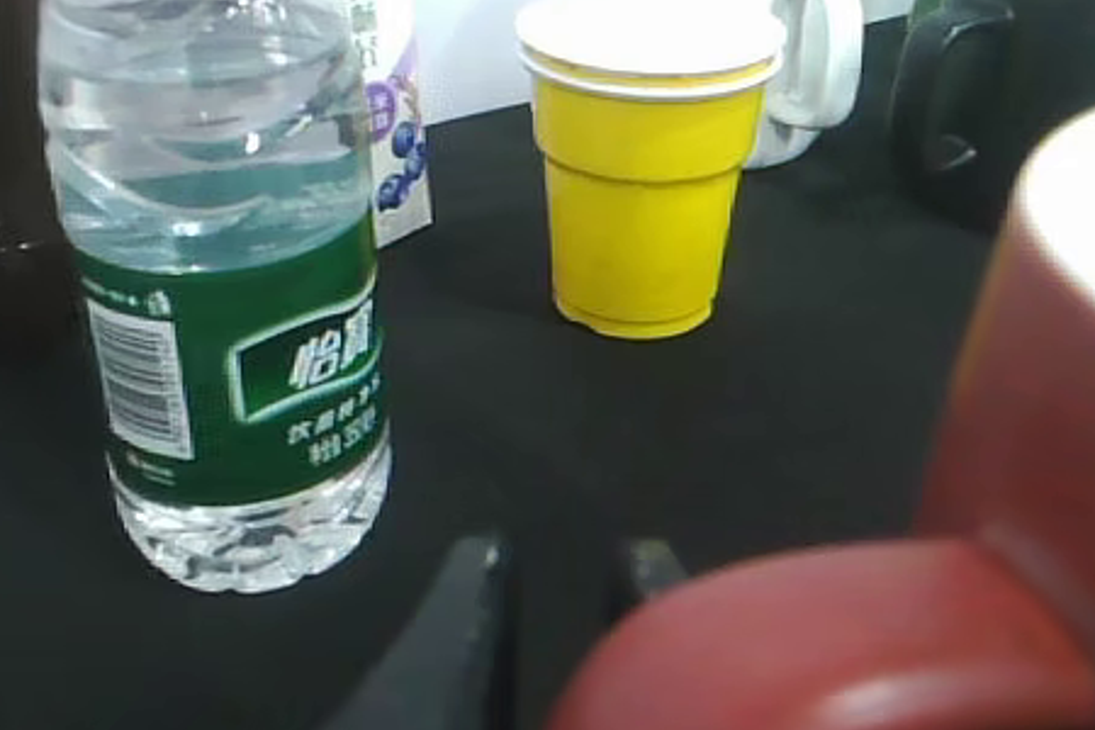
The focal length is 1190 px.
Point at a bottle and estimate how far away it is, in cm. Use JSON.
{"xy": [200, 59], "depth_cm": 19.7}
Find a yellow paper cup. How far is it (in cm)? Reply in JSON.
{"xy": [648, 76], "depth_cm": 29.4}
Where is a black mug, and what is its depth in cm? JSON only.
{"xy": [1071, 15], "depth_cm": 36.2}
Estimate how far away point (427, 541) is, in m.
0.259
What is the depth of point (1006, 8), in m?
0.372
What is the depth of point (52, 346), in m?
0.325
